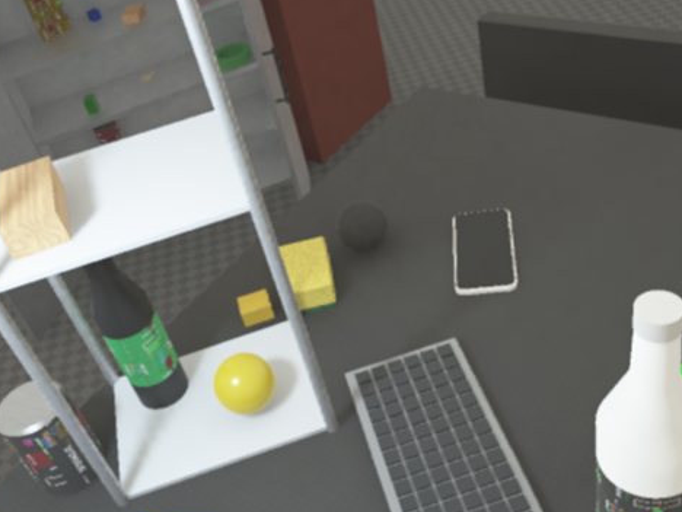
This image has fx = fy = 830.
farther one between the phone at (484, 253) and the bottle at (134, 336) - The phone.
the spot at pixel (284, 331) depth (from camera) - 1.000 m.
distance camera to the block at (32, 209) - 0.694 m.
